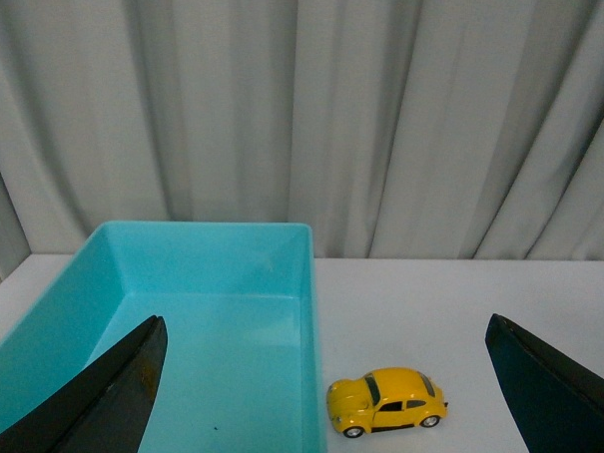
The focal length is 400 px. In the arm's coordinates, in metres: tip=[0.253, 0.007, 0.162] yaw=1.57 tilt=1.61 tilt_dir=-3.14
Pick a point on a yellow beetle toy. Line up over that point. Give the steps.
Yellow beetle toy: at (386, 401)
Spot straight below the gripper: below the image
Gap right in the image ≈ 0.082 m
Gap up in the image ≈ 0.149 m
Image right, in the arm's axes = (cos(yaw), sin(yaw)) = (cos(1.57), sin(1.57)) = (0.001, 1.000)
Image up, in the arm's axes = (-sin(yaw), cos(yaw)) = (-1.000, 0.001)
Move = gap right × image right + gap up × image up = 0.082 × (0.001, 1.000) + 0.149 × (-1.000, 0.001) = (-0.149, 0.082) m
Target = tip + move = (0.253, 0.007) + (-0.149, 0.082) = (0.104, 0.089) m
Length of the move = √((-0.149)² + 0.082²) = 0.170 m
Lined up already (within 0.02 m)? 0.170 ≥ 0.02, so no
